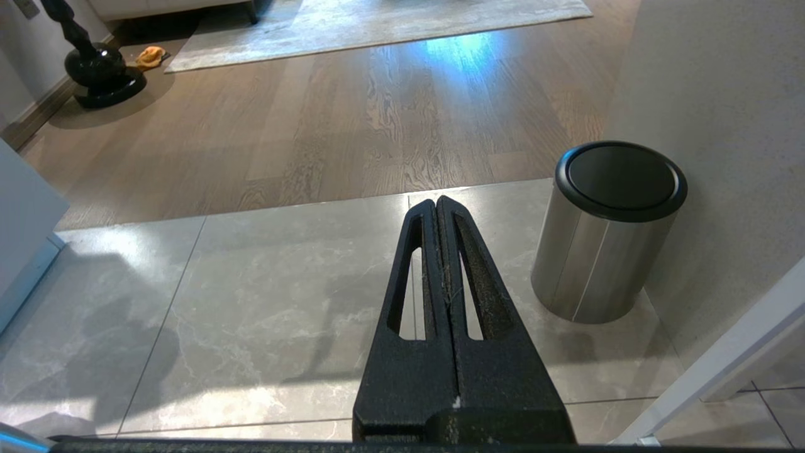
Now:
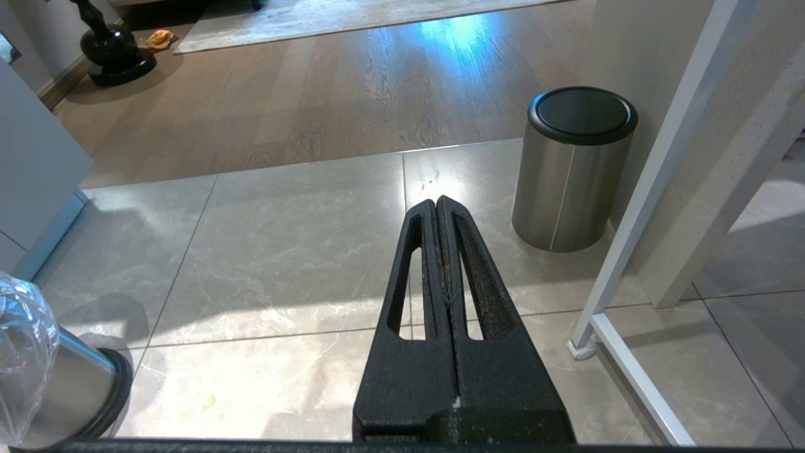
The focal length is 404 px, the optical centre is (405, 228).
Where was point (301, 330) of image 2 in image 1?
[294, 416]
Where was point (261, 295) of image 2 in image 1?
[250, 369]
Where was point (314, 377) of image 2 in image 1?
out of view
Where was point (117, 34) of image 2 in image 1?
[104, 53]
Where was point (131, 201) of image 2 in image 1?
[111, 246]
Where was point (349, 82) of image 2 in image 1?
[351, 108]
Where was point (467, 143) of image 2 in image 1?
[479, 185]
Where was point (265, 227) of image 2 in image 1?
[256, 283]
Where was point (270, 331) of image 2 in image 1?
[259, 416]
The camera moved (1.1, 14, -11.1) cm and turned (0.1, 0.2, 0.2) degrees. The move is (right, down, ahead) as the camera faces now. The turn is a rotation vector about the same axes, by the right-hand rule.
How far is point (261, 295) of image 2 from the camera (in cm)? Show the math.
In image 1: (250, 369)
Lens distortion: small
With the camera's turn undone = (250, 369) rotated by (-0.1, -0.2, -0.2) degrees = (249, 371)
Shift in y = 371 - 295 = 76 px
Pixels from centre = 371 - 228 = 143 px
Depth = (focal length * move down - pixels from centre * move ahead) / shift = (404 * 14 - 143 * (-11.1)) / 76 = (5656 - (-1587.3)) / 76 = 7243.3 / 76 = 95.3 cm
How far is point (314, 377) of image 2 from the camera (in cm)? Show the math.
In image 1: out of view, so can't triangulate
Depth by eye ~ 80.0 cm
